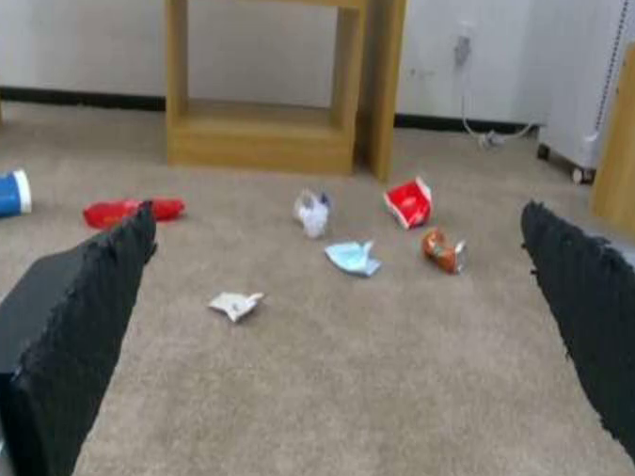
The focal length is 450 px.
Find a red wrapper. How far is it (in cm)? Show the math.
Pixel: (407, 201)
Edges: (402, 184), (421, 224)
Size in pixels = sqrt((421 - 402)**2 + (224 - 184)**2) = 44 px
Physical size ~ 12.4 cm
Distance from the camera = focal length * physical size / size in pixels = 450 * 12.4 / 44 = 126.8 cm
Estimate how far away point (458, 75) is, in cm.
201.3
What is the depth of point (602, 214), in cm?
134.5
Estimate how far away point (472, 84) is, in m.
2.028
